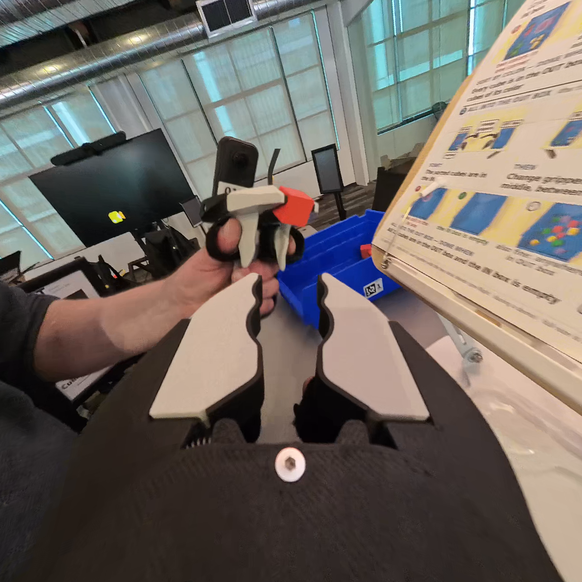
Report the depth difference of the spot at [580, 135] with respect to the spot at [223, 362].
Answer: 77mm more distance.
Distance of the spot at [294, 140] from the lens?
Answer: Around 4808mm.
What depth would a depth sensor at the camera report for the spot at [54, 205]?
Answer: About 3058mm.
